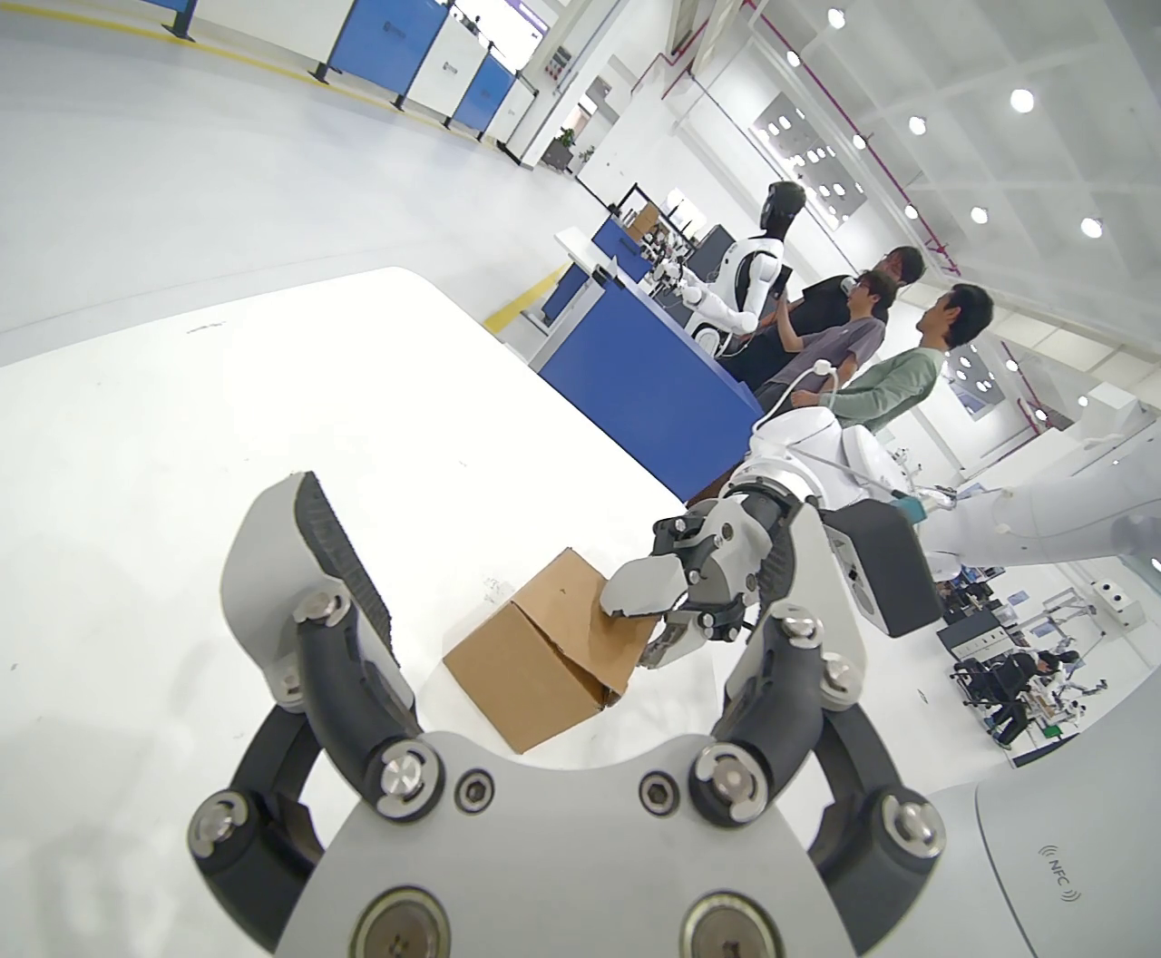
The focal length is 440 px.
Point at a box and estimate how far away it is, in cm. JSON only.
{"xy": [550, 659], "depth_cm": 24.5}
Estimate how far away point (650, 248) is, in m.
2.545
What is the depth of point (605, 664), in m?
0.243
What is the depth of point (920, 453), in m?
5.822
